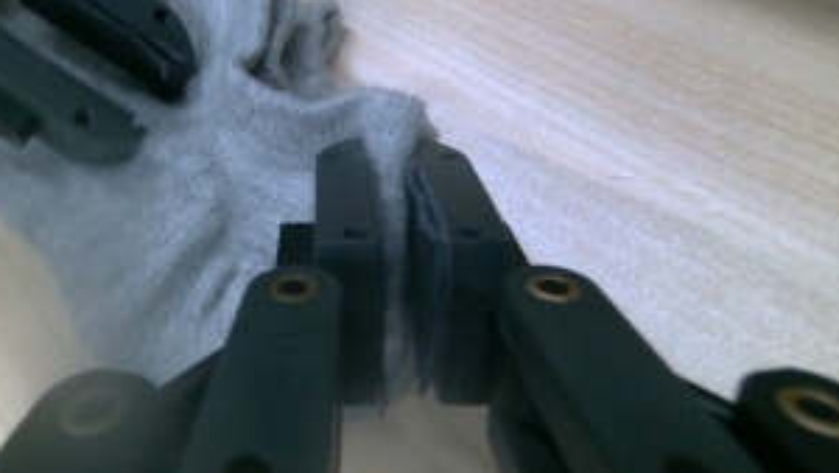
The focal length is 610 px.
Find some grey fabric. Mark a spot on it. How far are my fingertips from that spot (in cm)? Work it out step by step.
Where the fingertips would meet: pixel (379, 187), depth ≈ 11.2 cm
Grey fabric: pixel (152, 230), depth ≈ 10.5 cm
Ahead = object depth − fingertip depth = 10.5 − 11.2 = -0.7 cm
Right of the fingertips ≈ -4.0 cm
Down from the fingertips ≈ 0.7 cm
Straight-line distance = √(ahead² + right² + down²) = √((-0.7)² + (-4.0)² + 0.7²) = 4.1 cm
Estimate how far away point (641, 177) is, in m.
0.10
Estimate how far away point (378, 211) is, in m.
0.08
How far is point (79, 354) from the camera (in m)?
0.11
